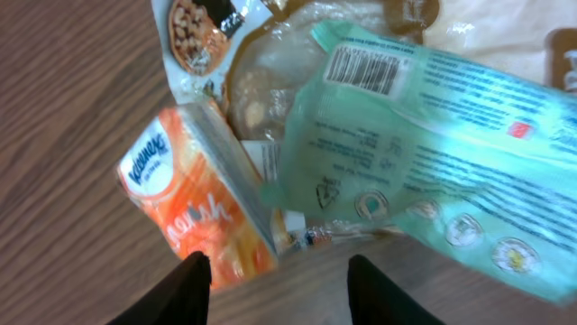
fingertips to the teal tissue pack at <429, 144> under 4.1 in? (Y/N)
Y
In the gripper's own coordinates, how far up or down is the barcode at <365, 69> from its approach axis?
To bring the jaws onto the barcode at <365, 69> vertically in the wrist view, the gripper should travel 2.2 in up.
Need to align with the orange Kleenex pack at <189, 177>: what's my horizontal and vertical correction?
The lateral and vertical move bringing the gripper in line with the orange Kleenex pack at <189, 177> is 1.6 in to the left and 0.6 in up.
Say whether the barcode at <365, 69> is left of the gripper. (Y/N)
N
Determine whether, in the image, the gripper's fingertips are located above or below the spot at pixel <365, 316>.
The gripper's fingertips appear above the spot at pixel <365, 316> in the image.
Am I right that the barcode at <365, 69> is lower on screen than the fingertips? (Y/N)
N.
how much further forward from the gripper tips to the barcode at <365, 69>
Looking down the gripper's axis, the fingertips are behind the barcode at <365, 69> by 1.6 in.
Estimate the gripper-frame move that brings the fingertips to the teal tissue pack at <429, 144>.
In the end effector's own frame, reaching the teal tissue pack at <429, 144> takes a move of 2.0 in to the right, 1.3 in up and 1.1 in forward.
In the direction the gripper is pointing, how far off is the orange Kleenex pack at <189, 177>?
The approach-axis offset between the TCP and the orange Kleenex pack at <189, 177> is 1.4 in.
